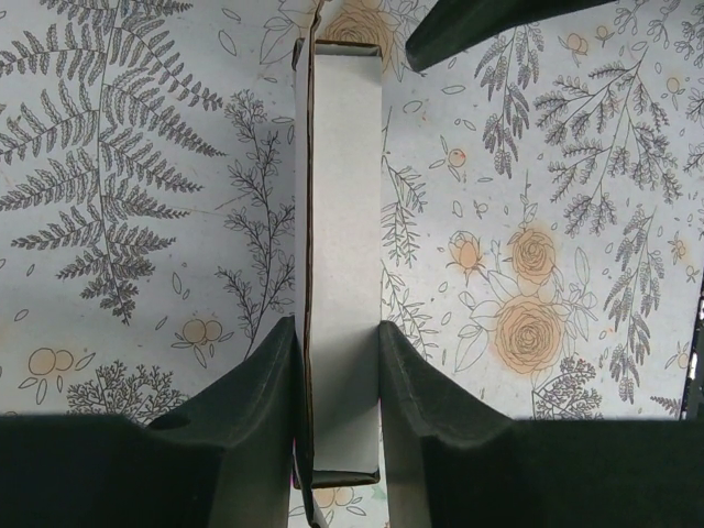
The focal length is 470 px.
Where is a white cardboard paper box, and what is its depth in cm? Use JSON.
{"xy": [338, 129], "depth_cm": 13.7}
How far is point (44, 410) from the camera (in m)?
0.19
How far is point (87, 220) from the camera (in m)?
0.20
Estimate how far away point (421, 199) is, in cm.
23.3
